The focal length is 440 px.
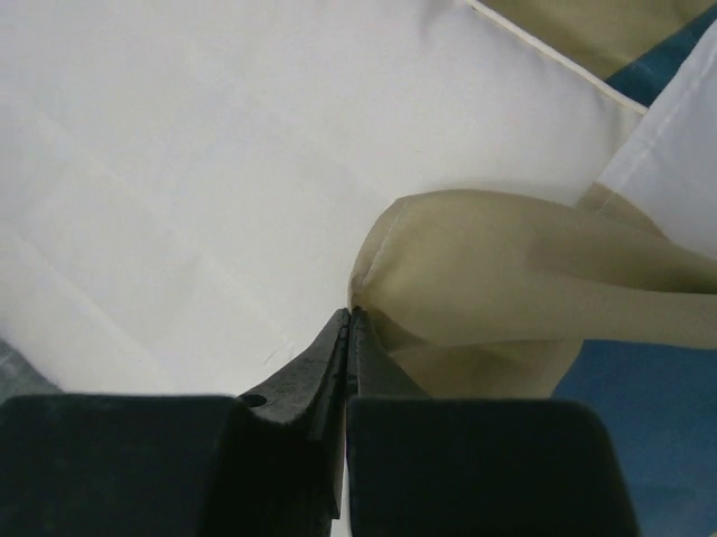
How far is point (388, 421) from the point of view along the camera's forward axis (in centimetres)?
3.3

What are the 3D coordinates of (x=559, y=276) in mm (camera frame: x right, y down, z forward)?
(64, 4, 146)

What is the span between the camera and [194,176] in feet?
0.642

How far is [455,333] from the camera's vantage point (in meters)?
0.156

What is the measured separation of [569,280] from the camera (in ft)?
0.477

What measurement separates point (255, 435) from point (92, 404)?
0.014 meters

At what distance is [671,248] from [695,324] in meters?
0.025

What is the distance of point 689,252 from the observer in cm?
13.9

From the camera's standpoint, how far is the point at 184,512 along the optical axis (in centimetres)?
2.9

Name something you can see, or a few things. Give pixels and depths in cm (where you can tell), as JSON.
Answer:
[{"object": "pillow", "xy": [169, 169]}, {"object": "pillowcase", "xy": [494, 280], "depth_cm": 14.9}]

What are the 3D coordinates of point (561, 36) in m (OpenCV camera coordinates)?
(0.071, -0.084, 0.159)

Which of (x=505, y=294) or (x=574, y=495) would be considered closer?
(x=574, y=495)

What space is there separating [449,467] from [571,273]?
0.437ft

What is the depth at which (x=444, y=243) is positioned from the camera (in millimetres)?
154

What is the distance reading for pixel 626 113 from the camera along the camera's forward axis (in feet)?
0.504

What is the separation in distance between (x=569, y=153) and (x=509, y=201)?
0.105 feet

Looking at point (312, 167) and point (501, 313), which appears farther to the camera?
point (312, 167)

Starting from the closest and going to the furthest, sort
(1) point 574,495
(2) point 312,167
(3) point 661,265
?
(1) point 574,495
(3) point 661,265
(2) point 312,167
